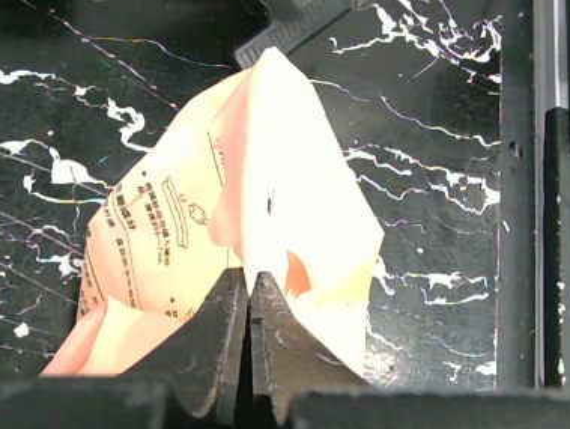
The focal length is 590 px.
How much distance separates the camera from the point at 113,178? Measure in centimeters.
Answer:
29.9 centimeters.
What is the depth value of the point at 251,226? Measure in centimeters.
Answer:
15.0 centimeters.
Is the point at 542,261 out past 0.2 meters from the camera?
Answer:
Yes.
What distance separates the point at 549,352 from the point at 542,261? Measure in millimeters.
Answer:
58 millimeters.
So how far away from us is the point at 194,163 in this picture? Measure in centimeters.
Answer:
18.7 centimeters.
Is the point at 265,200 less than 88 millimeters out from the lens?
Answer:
No.
